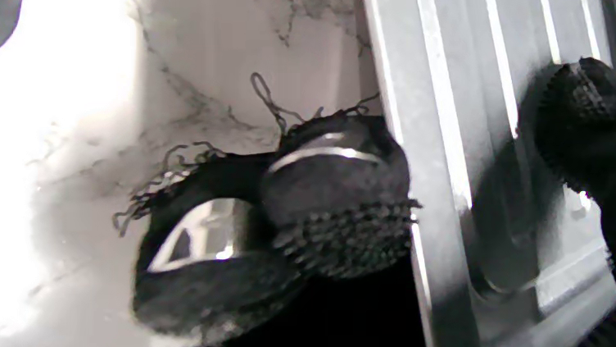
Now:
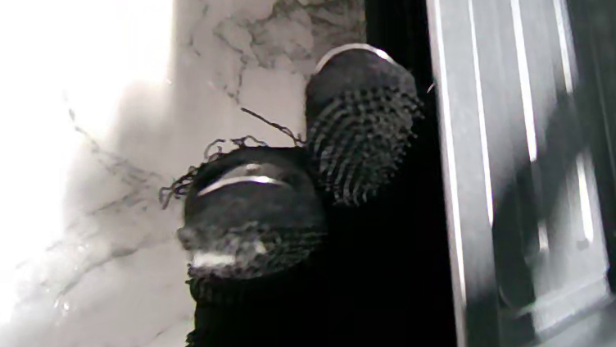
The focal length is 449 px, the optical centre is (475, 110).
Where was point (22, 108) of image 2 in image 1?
[105, 24]
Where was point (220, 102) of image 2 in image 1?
[272, 44]
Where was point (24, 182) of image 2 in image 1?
[103, 90]
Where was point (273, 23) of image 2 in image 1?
out of view
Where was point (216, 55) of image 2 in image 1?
[270, 0]
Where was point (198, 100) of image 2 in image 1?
[253, 38]
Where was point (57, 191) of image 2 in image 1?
[131, 102]
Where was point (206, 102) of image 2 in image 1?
[260, 41]
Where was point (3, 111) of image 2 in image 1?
[89, 24]
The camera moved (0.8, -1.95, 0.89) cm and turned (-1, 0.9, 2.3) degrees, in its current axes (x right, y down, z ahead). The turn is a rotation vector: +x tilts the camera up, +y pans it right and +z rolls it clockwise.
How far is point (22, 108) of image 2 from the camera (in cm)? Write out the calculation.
In image 1: (105, 24)
Lens distortion: too large to triangulate
Depth by eye ≈ 10.1 cm
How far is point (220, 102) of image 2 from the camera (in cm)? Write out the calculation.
In image 1: (272, 44)
Lens distortion: small
Without the rotation = (272, 44) rotated by (1, -0.9, -2.3) degrees = (260, 44)
Disparity in y = 44 − 102 = -58 px
Pixels from centre = 44 − 110 = -66 px
Depth = (focal length × move down − pixels from centre × move ahead) / disparity = (449 × (-1.95) − (-66) × 0.89) / (-58) = (-875.55 − (-58.74)) / (-58) = -816.81 / (-58) = 14.1 cm
